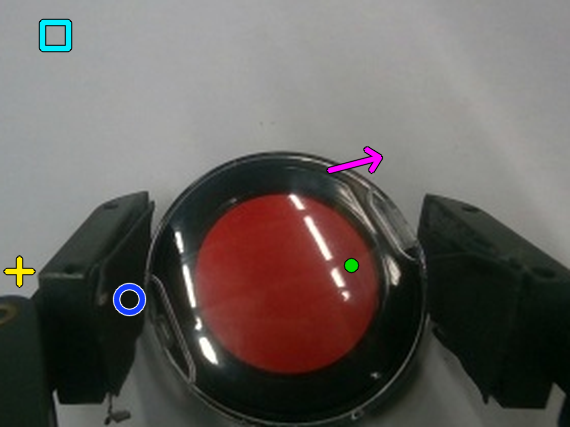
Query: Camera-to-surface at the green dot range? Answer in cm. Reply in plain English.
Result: In this image, the depth of the surface at the green dot is roughly 9.9 centimeters.
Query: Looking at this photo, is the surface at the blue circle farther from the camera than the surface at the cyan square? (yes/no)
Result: no
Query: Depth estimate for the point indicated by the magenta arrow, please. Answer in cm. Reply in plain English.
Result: The z-distance from the camera to the point indicated by the magenta arrow is 12.2 centimeters.
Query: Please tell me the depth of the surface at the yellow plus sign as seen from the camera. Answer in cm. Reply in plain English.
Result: The camera is separated from the surface at the yellow plus sign by 10.1 centimeters.
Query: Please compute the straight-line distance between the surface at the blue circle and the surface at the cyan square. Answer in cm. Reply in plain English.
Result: The direct distance between the surface at the blue circle and the surface at the cyan square works out to 10.0 centimeters.
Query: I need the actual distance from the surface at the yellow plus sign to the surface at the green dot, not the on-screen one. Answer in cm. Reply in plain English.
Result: The surface at the yellow plus sign and the surface at the green dot are 7.8 centimeters apart.
